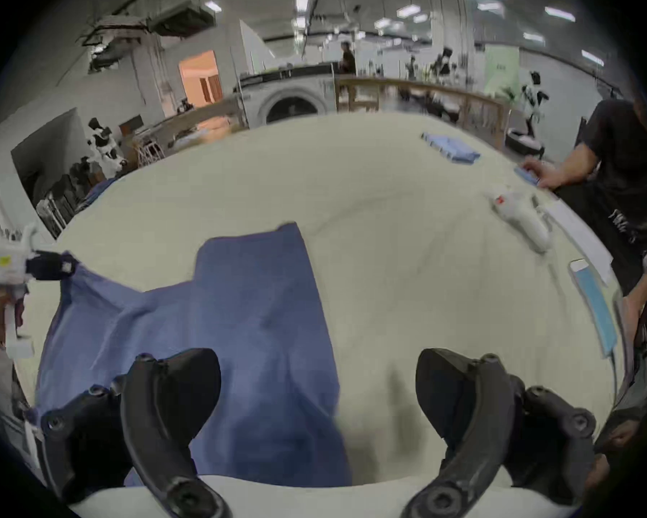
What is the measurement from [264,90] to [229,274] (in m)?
1.304

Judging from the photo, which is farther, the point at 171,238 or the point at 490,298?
the point at 171,238

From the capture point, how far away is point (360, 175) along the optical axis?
1.036 feet

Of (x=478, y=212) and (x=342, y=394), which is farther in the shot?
(x=478, y=212)

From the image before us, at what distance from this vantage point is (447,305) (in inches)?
6.18

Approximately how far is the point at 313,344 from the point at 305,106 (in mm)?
1394

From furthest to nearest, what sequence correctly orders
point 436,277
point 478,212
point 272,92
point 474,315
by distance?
1. point 272,92
2. point 478,212
3. point 436,277
4. point 474,315

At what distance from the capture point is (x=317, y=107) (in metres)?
1.078

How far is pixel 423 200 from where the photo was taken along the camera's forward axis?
0.260m

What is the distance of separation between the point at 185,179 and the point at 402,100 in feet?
21.309

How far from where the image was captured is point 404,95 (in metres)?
4.307

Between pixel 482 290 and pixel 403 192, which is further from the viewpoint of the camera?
pixel 403 192

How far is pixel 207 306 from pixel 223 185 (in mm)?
274

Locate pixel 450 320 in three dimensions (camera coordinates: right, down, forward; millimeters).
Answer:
(108, 52, 148)

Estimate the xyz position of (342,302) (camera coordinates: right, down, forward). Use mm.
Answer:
(16, 37, 170)

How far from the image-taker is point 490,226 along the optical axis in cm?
21.7

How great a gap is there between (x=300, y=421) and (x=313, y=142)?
0.528 metres

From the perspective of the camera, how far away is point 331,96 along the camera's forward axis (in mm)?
1022

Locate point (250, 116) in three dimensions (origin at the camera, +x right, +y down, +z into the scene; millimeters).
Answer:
(-462, -911, 1051)

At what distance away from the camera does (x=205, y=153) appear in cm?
55.9

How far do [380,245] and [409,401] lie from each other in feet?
0.489

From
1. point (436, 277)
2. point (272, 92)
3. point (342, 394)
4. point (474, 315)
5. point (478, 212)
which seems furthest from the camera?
point (272, 92)

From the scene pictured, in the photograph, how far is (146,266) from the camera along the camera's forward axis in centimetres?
21.9
